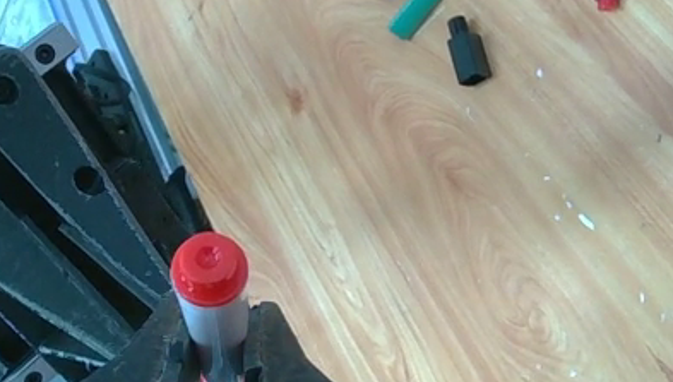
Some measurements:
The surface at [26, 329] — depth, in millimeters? Around 207 millimeters
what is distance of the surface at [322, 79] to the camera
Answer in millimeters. Around 443 millimeters
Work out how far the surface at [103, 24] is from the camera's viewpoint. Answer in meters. Around 0.63 meters
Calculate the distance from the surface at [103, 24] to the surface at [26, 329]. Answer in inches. Around 19 inches
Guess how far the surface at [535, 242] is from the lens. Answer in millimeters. Around 342 millimeters
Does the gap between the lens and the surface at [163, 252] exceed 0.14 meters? Yep
